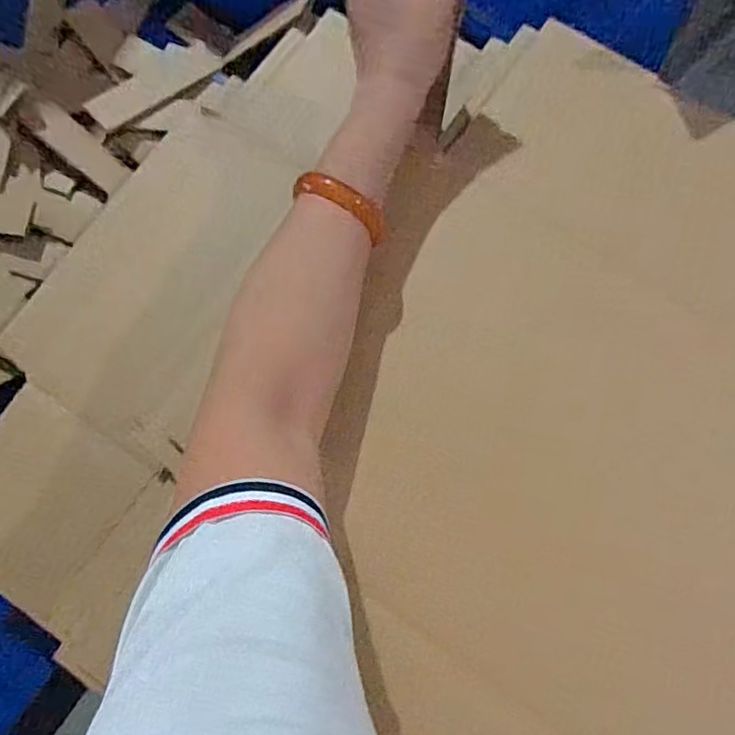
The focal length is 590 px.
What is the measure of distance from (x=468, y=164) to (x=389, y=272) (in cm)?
9.9

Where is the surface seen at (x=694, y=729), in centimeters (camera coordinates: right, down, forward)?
(19.7, 21.8, 31.9)

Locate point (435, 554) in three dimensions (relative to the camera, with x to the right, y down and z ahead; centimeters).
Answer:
(4.6, 12.2, 36.5)

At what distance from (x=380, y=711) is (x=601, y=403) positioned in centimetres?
24.6

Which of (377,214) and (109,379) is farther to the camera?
(109,379)

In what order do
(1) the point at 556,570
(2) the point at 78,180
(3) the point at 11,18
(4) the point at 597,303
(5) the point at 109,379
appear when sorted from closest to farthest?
(1) the point at 556,570
(4) the point at 597,303
(5) the point at 109,379
(2) the point at 78,180
(3) the point at 11,18

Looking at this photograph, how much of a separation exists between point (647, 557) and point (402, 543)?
0.532 ft

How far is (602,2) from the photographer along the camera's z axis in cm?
48.8

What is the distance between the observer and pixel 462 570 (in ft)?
1.191

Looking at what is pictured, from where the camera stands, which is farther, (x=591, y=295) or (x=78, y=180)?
(x=78, y=180)

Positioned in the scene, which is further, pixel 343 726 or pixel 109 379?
pixel 109 379

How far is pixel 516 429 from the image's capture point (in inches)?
15.50

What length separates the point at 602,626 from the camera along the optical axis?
1.154ft

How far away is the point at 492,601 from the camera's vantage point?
35.6 cm

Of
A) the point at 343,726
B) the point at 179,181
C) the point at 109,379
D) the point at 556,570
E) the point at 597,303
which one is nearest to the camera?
the point at 343,726

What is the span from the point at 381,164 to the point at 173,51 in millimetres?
383

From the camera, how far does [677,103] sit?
437 millimetres

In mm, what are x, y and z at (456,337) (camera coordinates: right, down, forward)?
(62, -16, 405)

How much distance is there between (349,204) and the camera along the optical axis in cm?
37.7

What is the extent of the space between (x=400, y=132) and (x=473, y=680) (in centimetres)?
33.7

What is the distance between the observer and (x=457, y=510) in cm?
37.6

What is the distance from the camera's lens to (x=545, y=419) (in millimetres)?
396
